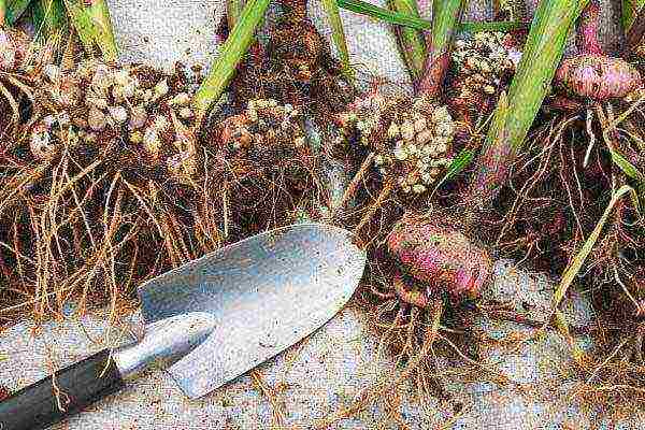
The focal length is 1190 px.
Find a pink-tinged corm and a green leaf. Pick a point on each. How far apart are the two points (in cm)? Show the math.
Pink-tinged corm: pixel (441, 257), depth ≈ 73.3 cm
Green leaf: pixel (586, 248), depth ≈ 73.4 cm
Gap in the image plane ≈ 9.0 cm
Depth gap = 73.4 - 73.3 = 0.1 cm
Distance = sqrt(gap in the image plane^2 + depth gap^2) = sqrt(9.0^2 + 0.1^2) = 9.0 cm
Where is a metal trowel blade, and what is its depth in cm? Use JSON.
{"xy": [255, 299], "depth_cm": 75.0}
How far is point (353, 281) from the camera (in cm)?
75.8
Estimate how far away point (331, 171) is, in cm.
79.9
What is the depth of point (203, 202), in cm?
74.6
